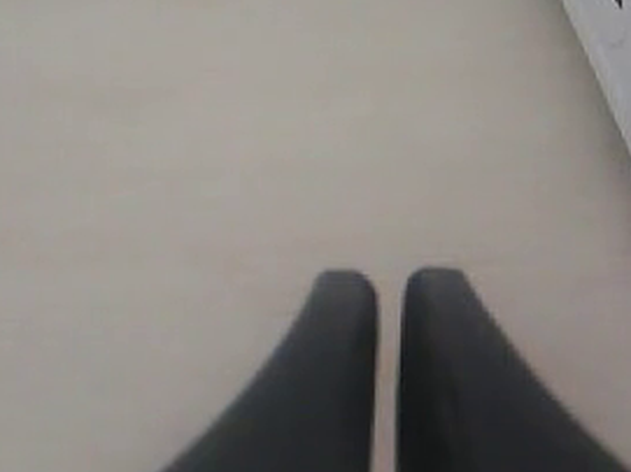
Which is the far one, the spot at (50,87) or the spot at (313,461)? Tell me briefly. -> I think the spot at (50,87).
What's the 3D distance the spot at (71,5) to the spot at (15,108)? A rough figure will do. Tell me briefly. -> ~4 in
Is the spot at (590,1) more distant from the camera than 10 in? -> yes
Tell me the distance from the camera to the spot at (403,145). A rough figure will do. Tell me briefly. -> Depth: 19 in.
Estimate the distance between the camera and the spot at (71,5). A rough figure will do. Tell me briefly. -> Around 23 in.
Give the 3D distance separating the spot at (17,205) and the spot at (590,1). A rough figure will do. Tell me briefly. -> It's about 10 in.
